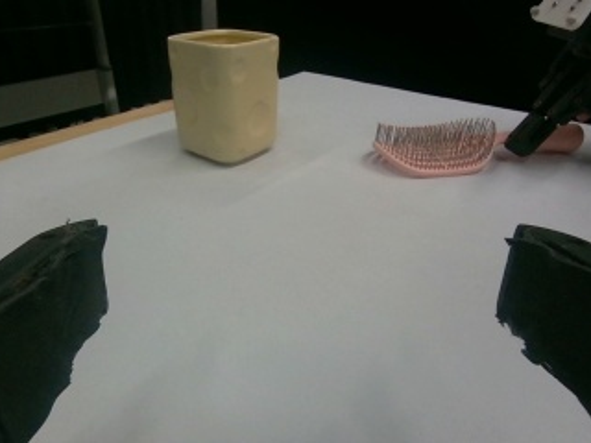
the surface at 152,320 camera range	215 mm
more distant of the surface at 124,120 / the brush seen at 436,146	the surface at 124,120
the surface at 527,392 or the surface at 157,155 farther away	the surface at 157,155
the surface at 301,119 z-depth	513 mm
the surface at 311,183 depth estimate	365 mm
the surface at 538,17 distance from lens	352 mm
